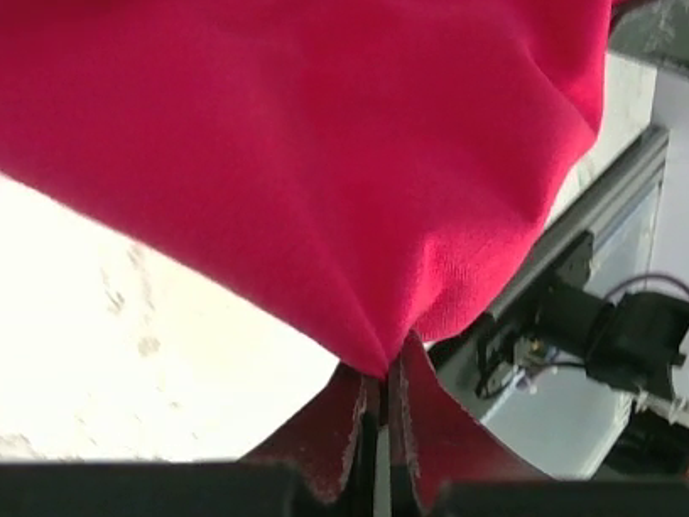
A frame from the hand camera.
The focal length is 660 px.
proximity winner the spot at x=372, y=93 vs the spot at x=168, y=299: the spot at x=372, y=93
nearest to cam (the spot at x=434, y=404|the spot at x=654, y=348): the spot at x=434, y=404
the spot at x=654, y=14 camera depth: 18.2 cm
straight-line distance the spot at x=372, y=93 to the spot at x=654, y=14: 8.6 cm
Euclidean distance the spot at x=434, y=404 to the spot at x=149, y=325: 23.3 cm
